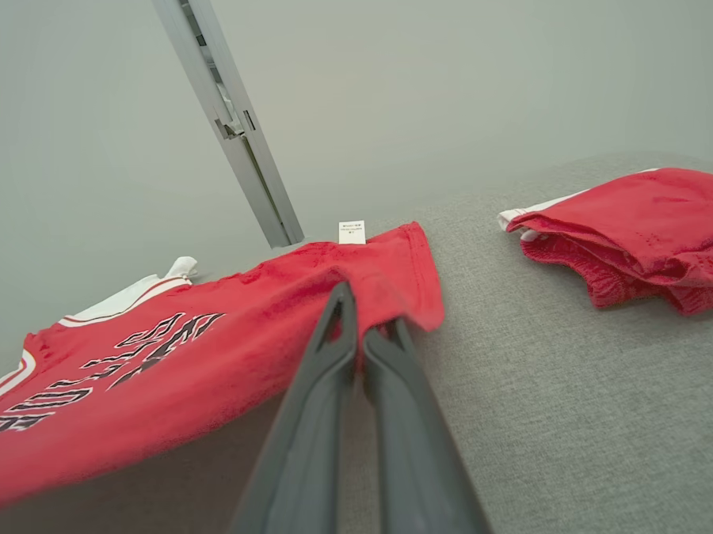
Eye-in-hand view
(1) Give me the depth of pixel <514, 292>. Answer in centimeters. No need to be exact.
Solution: 28
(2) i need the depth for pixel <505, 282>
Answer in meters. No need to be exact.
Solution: 0.29
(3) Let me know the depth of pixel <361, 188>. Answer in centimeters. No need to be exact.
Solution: 74
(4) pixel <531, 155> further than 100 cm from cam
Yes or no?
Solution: no
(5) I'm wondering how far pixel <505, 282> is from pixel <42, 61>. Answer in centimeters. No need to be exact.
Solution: 78
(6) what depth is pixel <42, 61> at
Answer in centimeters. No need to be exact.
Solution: 59
